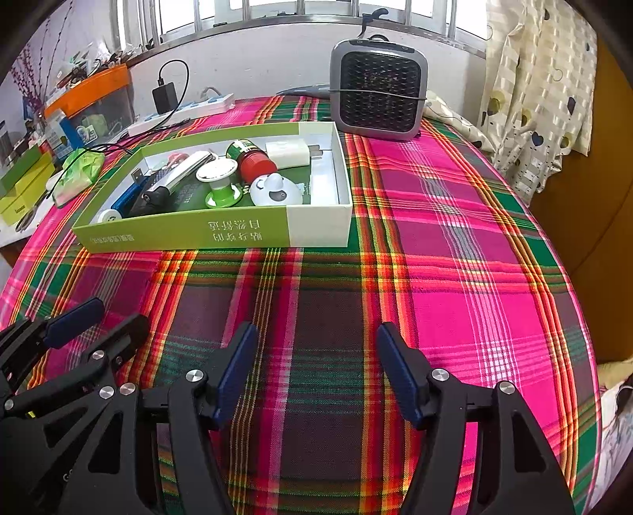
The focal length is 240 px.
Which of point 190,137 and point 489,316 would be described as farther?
point 190,137

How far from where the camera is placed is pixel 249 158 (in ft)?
0.593

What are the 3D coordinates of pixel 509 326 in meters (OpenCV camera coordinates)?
(0.127, 0.039, 0.118)

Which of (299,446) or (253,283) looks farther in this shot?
(253,283)

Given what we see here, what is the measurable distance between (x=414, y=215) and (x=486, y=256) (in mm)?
67

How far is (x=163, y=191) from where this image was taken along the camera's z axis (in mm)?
157

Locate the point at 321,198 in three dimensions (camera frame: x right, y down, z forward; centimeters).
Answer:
(0.5, -5.4, 18.9)

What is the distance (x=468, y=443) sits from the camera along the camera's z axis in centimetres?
8.0

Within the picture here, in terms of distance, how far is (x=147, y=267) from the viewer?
5.87 inches

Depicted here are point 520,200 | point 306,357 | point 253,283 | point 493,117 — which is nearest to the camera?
point 306,357

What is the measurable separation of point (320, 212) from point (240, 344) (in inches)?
3.23

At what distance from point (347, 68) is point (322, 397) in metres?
0.303

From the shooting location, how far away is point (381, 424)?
0.093 metres

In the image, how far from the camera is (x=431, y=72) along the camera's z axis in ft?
1.481

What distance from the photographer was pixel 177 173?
0.171m

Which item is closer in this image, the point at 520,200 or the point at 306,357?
the point at 306,357

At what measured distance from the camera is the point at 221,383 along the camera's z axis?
0.229 feet

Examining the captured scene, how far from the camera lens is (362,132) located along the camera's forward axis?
10.46 inches

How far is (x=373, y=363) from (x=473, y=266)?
104 mm

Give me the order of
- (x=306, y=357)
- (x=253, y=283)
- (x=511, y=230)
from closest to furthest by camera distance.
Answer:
(x=306, y=357) → (x=253, y=283) → (x=511, y=230)

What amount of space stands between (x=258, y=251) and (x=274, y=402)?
9.5cm

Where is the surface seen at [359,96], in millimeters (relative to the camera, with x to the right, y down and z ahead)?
(52, -196, 229)
